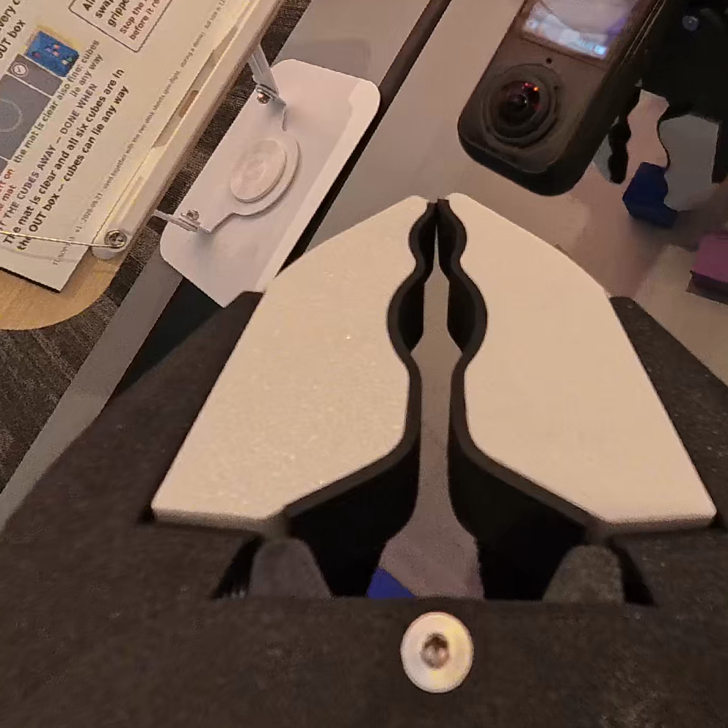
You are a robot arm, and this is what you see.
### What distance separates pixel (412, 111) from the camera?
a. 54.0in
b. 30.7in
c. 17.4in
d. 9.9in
c.

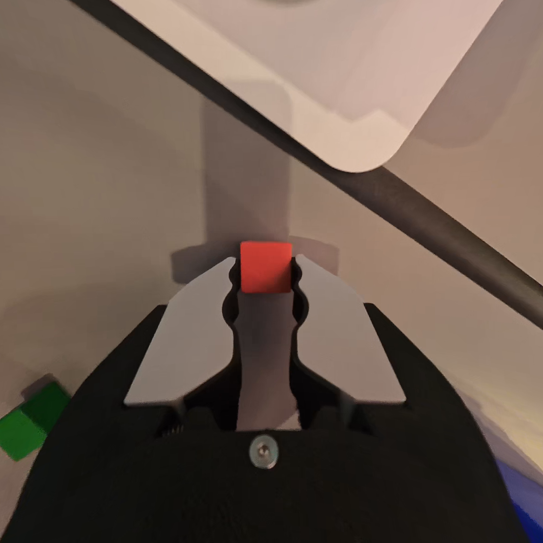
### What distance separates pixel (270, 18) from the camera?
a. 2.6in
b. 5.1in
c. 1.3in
b.

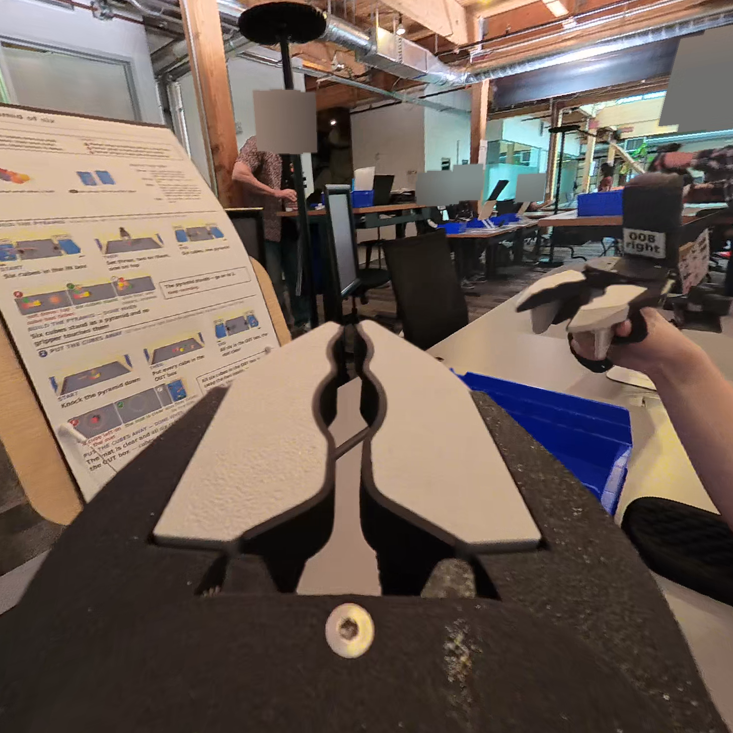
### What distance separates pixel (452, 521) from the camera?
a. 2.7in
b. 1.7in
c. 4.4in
a.

